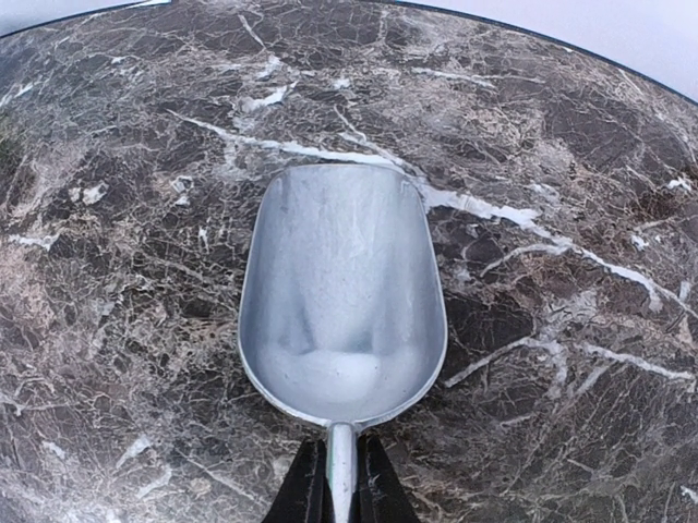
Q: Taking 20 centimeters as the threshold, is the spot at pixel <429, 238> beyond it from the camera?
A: no
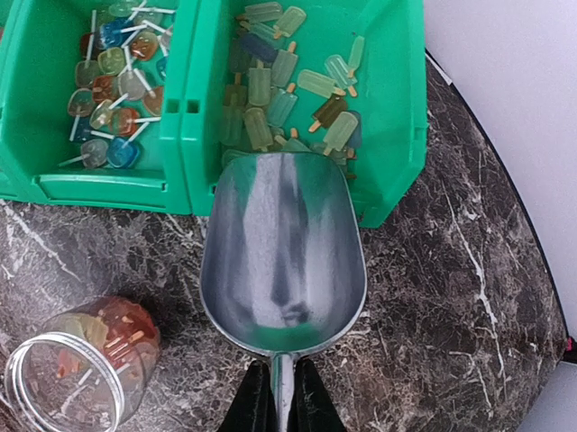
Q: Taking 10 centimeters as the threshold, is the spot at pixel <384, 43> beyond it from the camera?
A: yes
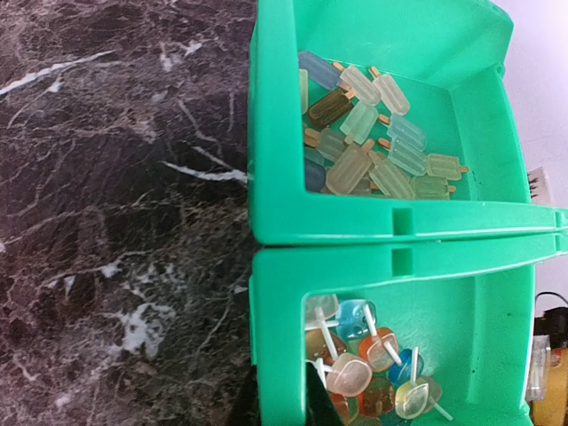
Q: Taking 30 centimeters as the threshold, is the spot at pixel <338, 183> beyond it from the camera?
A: no
